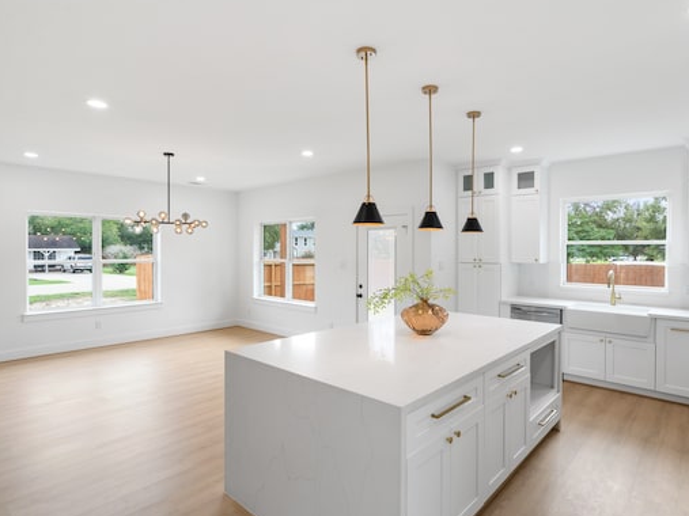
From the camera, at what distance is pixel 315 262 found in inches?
260

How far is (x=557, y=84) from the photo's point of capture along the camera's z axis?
2.66 meters

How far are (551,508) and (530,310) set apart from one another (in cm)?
273

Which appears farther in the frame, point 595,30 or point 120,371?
point 120,371

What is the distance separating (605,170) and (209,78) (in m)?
4.47

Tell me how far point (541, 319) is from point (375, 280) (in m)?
2.17

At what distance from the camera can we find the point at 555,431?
330 centimetres

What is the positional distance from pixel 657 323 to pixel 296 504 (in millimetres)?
3862

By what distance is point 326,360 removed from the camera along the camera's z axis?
227cm

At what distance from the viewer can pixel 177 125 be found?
3823 mm

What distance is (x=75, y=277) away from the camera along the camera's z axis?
653 centimetres

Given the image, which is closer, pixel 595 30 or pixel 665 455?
pixel 595 30

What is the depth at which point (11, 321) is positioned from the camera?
5.88 m

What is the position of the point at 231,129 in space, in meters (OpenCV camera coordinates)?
(-1.05, -1.22, 3.93)

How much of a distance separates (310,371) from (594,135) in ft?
11.8

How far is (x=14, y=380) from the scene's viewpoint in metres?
5.00

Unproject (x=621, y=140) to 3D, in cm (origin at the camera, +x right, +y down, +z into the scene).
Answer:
(285, -121, 396)

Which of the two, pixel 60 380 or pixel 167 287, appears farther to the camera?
pixel 167 287

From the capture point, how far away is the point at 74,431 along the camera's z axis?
3616 millimetres

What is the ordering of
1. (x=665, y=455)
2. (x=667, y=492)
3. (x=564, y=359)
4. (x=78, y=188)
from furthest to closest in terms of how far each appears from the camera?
(x=78, y=188) → (x=564, y=359) → (x=665, y=455) → (x=667, y=492)

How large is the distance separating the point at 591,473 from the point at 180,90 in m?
3.89

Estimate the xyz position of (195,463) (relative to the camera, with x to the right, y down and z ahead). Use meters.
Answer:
(-1.04, 1.45, 3.01)

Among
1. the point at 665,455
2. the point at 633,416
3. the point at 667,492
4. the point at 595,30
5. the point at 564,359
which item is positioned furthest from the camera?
the point at 564,359
